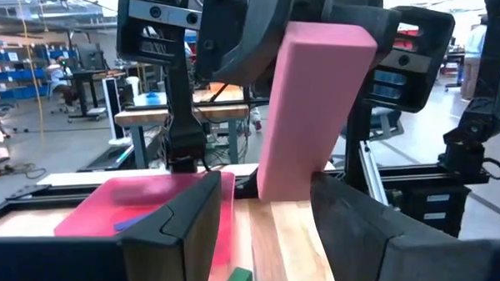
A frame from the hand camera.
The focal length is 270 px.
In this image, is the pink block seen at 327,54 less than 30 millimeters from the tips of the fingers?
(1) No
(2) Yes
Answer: 1
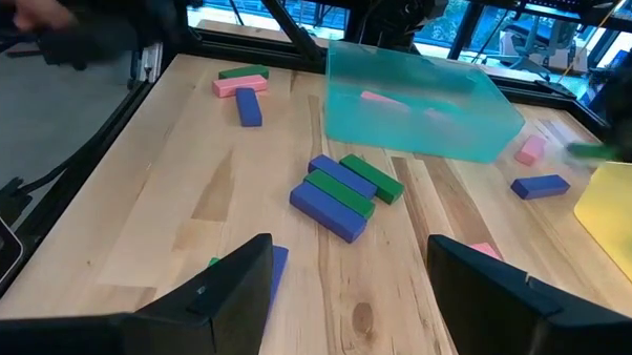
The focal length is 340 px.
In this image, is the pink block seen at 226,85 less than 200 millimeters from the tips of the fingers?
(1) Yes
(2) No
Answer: 2
